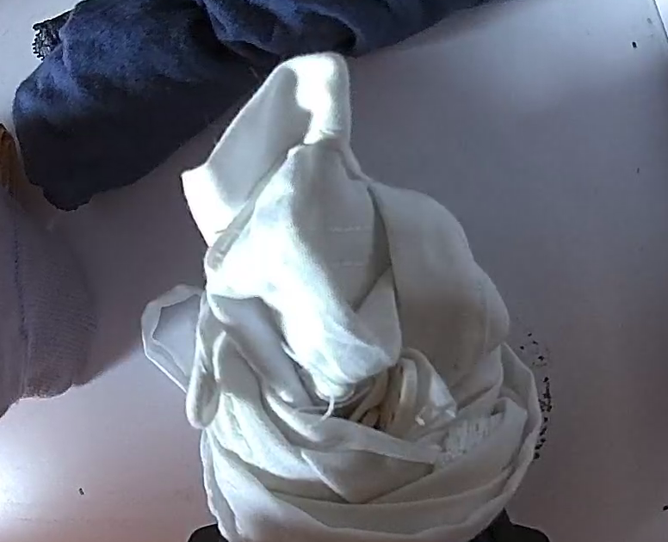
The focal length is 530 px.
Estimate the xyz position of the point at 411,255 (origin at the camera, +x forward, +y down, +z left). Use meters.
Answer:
(0.086, -0.003, -0.013)

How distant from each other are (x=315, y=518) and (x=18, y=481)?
0.190 metres

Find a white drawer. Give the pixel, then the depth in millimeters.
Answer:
[655,222], 150 millimeters

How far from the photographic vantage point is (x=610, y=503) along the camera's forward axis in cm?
14.5

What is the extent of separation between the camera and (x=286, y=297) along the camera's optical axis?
0.080m

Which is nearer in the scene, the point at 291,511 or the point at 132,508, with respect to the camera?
the point at 291,511

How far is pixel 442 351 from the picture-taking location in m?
0.086

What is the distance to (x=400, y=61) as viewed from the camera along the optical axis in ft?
0.556

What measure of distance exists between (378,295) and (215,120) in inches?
4.71

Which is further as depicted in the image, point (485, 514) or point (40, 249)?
point (40, 249)

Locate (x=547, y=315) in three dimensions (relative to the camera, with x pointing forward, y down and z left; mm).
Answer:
(156, 13, -67)

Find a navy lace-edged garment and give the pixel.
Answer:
(276, 24)

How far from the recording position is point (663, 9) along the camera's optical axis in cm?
14.6

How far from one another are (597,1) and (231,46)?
0.419ft

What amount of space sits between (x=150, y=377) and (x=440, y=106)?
0.450ft

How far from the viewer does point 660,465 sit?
0.463 ft

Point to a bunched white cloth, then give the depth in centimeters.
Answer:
(362, 360), 7.7 centimeters

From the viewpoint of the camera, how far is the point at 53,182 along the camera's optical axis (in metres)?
0.159

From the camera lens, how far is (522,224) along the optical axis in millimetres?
159

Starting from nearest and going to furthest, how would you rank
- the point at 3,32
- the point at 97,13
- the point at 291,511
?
the point at 291,511
the point at 97,13
the point at 3,32
